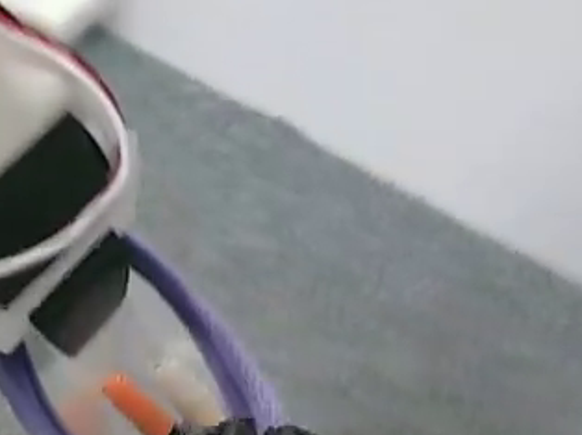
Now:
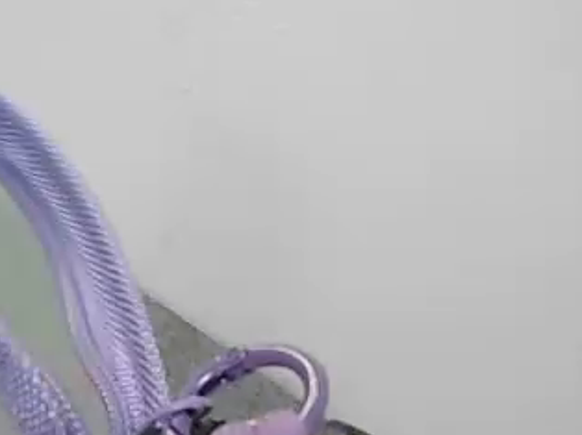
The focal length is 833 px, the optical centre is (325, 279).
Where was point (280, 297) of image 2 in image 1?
out of view
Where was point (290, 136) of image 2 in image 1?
out of view
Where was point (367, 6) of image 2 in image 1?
out of view
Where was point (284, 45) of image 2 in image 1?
out of view
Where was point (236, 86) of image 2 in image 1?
out of view
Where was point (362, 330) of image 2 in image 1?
out of view
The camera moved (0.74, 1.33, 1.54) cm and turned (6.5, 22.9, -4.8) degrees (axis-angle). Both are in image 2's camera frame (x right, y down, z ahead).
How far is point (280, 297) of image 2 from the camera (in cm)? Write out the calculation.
Same point in image 1: out of view, so can't triangulate
Estimated depth ≈ 51.1 cm
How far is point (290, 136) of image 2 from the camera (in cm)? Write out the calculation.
Same point in image 1: out of view, so can't triangulate
Estimated depth ≈ 47.3 cm
